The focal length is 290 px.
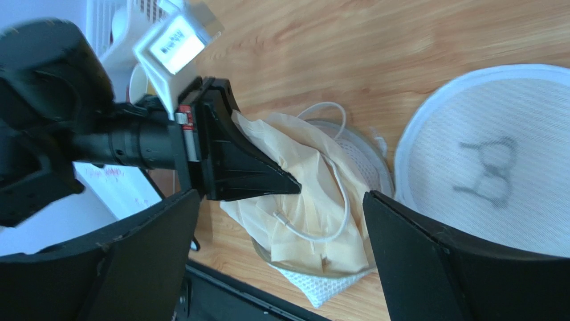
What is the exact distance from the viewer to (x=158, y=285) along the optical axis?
0.330 feet

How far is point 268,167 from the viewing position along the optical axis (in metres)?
0.212

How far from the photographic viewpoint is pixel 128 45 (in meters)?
0.698

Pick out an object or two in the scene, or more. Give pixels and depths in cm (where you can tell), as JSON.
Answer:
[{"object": "off-white mesh laundry bag", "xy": [321, 287]}, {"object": "bra", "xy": [301, 207], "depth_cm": 22.7}]

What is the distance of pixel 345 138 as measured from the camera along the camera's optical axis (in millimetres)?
306

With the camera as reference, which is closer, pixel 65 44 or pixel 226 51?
pixel 65 44

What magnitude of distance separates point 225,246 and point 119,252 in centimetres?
41.1

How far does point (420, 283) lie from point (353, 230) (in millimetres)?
133

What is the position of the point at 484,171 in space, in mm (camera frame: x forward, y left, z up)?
(224, -160, -9)

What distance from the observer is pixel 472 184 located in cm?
22.9

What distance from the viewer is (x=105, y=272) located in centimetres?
7.1

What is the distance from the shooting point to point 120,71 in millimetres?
794

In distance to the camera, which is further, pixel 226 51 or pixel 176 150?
pixel 226 51

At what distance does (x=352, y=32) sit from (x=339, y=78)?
0.049 m

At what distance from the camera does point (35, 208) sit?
22.7 cm

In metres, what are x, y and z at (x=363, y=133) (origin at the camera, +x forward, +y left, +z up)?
(0.296, -0.085, 0.027)

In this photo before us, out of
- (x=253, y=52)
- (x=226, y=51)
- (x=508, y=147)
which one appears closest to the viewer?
(x=508, y=147)

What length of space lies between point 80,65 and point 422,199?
11.13 inches
